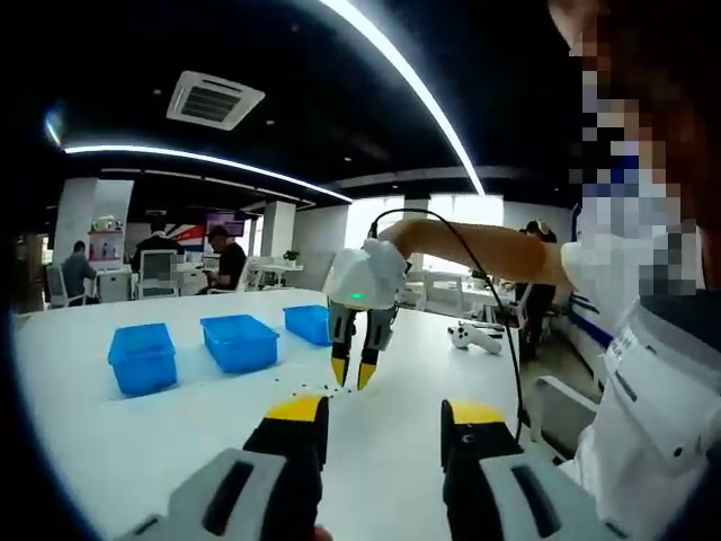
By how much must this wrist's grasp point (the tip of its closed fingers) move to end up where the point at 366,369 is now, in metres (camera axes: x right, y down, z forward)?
(-0.012, 0.060, 0.194)

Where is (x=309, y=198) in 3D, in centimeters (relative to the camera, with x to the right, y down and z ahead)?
(-157.0, -211.1, 506.8)

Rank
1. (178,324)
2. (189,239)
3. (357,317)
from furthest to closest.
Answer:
(189,239), (357,317), (178,324)

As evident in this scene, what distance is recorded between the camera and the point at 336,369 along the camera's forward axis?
0.321 meters

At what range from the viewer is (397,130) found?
2489mm

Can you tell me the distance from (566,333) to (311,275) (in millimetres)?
4038

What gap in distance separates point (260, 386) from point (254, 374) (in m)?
0.039

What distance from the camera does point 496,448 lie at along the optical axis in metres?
0.061

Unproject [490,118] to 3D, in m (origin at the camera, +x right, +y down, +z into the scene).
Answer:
(1.303, -1.960, 1.962)

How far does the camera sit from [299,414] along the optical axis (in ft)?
0.282

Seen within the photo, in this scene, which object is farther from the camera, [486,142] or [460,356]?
[486,142]

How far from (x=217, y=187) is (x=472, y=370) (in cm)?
548.7

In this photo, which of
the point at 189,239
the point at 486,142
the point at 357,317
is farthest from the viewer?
the point at 189,239

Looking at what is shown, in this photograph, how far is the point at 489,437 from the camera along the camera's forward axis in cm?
6.8

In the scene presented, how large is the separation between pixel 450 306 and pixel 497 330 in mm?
1387

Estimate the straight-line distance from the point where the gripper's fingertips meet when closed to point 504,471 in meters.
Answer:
0.088

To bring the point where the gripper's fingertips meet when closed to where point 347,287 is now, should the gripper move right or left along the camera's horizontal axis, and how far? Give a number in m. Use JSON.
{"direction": "left", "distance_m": 0.029}

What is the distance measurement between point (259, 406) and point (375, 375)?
0.673ft

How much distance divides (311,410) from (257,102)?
258.5 cm

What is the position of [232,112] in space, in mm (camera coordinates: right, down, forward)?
(-1475, -1817, 1564)

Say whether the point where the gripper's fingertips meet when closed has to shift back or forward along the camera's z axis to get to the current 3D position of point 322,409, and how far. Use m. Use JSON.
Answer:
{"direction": "back", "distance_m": 0.030}

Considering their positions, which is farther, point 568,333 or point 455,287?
point 568,333

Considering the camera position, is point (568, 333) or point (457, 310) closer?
point (457, 310)

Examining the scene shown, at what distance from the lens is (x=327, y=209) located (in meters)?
5.160

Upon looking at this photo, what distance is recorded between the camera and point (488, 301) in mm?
1981

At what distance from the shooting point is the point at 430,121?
2.222m

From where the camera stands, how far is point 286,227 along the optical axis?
5185 mm
